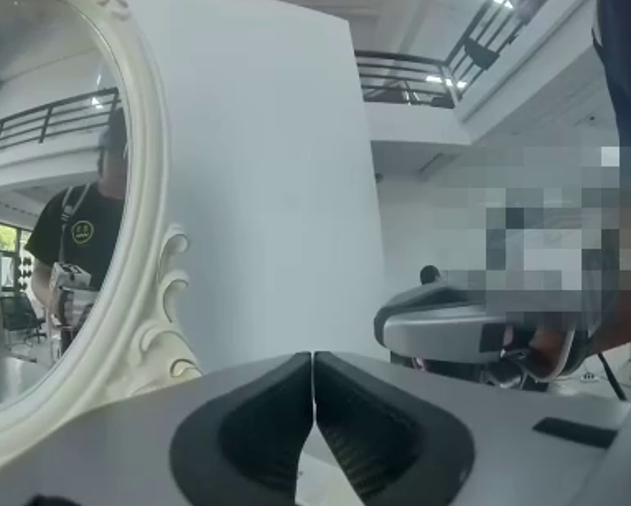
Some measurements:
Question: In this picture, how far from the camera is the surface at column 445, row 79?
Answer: approximately 2.82 meters

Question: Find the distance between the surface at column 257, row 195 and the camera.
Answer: approximately 0.62 meters

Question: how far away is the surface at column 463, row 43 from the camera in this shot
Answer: approximately 2.36 meters

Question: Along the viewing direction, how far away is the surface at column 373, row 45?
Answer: approximately 3.19 meters

